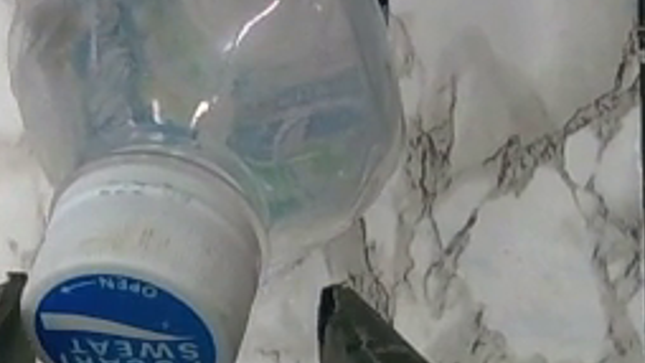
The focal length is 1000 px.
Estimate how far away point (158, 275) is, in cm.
12.5
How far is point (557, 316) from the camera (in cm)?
28.7
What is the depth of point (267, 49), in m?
0.145
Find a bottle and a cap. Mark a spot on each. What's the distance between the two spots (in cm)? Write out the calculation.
Bottle: pixel (204, 82), depth ≈ 14.5 cm
Cap: pixel (143, 285), depth ≈ 12.5 cm
Difference in the image plane ≈ 2.9 cm
Depth difference = 14.5 - 12.5 = 2.0 cm
Distance = sqrt(difference in the image plane^2 + depth difference^2) = sqrt(2.9^2 + 2.0^2) = 3.5 cm
